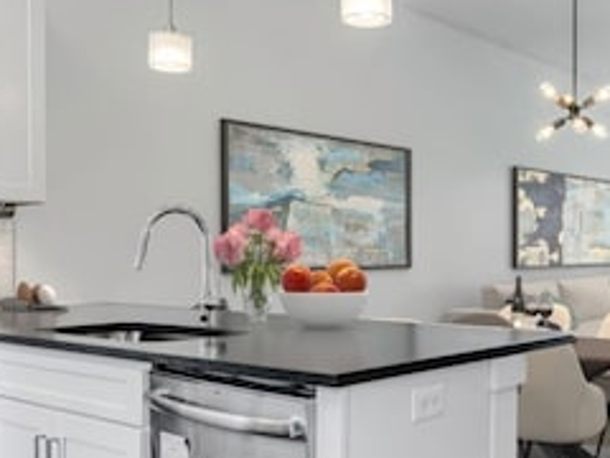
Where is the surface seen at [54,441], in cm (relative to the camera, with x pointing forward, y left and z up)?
(253, 70, -61)

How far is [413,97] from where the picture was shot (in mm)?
6222

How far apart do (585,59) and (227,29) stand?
4.13 meters

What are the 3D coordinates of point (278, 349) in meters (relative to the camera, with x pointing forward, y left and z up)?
(2.21, 0.06, -0.31)

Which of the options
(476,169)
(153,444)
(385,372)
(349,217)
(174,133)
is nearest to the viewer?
(385,372)

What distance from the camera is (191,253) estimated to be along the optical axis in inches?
185

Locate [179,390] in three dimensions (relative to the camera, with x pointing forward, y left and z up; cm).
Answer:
(214, 30, -40)

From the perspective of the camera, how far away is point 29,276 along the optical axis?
398 cm

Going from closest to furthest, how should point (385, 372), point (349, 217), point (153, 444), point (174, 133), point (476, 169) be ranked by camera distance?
point (385, 372) < point (153, 444) < point (174, 133) < point (349, 217) < point (476, 169)

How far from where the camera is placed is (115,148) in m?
4.35

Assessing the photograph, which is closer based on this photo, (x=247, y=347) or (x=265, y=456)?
(x=265, y=456)

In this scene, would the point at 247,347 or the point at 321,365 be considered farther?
the point at 247,347

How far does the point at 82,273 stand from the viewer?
4188 millimetres

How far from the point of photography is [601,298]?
7.77 metres

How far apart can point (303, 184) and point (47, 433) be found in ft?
9.67

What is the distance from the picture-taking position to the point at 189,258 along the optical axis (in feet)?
15.4

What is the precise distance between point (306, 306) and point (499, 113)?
4804 millimetres

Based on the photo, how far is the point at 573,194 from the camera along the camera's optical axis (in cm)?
813

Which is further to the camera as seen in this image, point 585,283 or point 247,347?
point 585,283

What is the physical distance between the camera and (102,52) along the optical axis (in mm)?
4289

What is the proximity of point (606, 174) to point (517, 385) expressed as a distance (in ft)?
23.2

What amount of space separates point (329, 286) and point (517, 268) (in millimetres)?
4771

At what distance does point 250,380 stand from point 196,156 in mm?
2882
